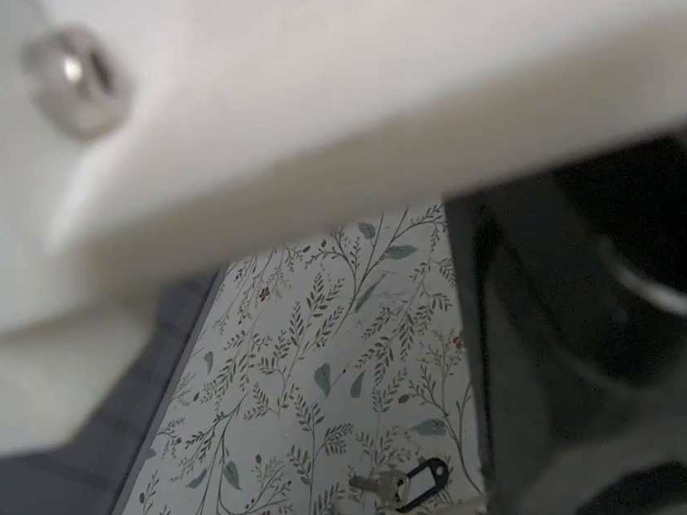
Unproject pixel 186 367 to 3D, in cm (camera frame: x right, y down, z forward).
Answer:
(-17.8, 11.5, 62.4)

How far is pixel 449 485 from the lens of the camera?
0.39m

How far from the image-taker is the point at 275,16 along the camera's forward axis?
44 millimetres

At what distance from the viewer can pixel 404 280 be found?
19.92 inches

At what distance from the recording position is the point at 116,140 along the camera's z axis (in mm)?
44

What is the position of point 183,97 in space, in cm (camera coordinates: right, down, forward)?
(-1.3, -1.2, 4.4)

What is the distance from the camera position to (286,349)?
55.0 centimetres

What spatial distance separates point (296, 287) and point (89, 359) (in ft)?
1.76

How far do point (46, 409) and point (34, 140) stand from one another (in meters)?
0.02

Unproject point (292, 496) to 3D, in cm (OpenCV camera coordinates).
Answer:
(-4.3, 18.3, 46.2)

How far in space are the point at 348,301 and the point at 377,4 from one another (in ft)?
1.63

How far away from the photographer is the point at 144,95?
4.5 centimetres

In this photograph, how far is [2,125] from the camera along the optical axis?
3.8 cm

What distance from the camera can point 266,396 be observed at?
53.5 cm

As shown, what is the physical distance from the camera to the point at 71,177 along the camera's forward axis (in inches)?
1.65
